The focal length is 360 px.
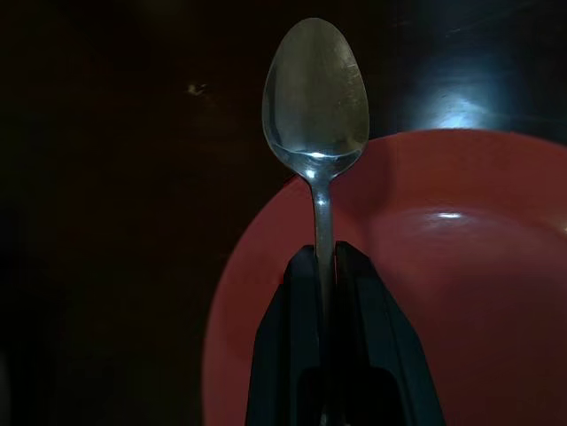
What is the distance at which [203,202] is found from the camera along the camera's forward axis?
0.651 ft

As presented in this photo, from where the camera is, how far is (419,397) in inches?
2.41

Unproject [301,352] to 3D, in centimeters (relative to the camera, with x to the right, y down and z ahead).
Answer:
(0.3, 2.8, 6.8)

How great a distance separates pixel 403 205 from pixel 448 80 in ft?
0.320

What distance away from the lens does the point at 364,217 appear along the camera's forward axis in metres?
0.161

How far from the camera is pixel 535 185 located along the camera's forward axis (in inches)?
5.77

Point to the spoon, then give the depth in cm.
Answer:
[315, 98], 11.9 cm

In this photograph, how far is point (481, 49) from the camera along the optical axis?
0.706 ft

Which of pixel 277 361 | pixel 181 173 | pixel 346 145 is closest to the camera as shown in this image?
pixel 277 361

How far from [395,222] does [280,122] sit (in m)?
0.073

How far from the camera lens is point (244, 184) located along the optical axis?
0.649 feet

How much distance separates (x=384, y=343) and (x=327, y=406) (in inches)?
0.96

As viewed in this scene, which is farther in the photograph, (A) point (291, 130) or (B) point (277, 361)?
(A) point (291, 130)

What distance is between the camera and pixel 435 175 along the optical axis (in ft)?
0.517

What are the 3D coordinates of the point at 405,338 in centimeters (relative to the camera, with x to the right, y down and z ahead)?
(2.4, 2.6, 7.2)

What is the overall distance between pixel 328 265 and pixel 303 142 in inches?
1.69

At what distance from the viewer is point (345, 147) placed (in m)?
0.118

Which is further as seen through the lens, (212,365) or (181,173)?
(181,173)
